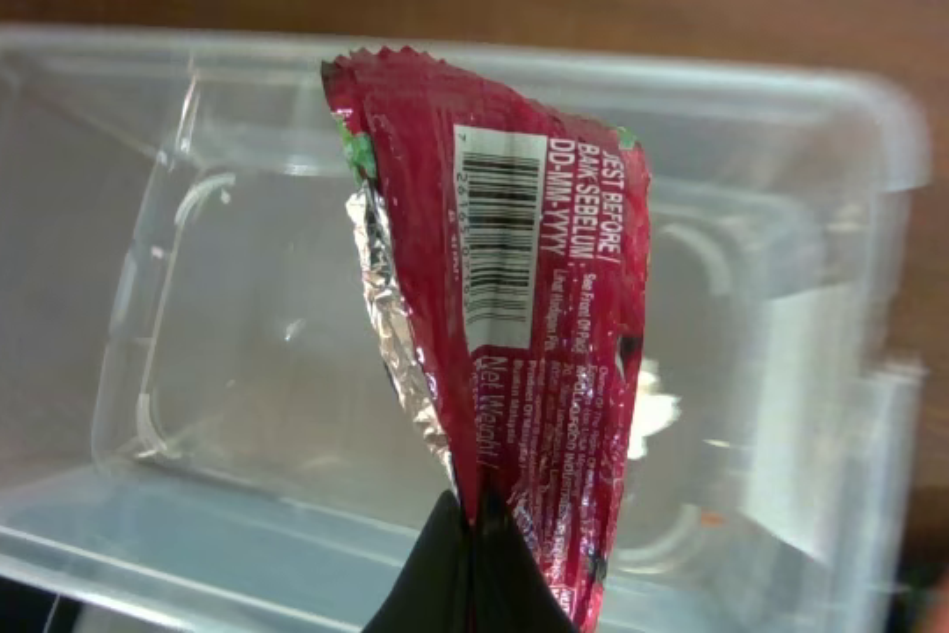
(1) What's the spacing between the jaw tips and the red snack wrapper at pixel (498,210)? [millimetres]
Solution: 51
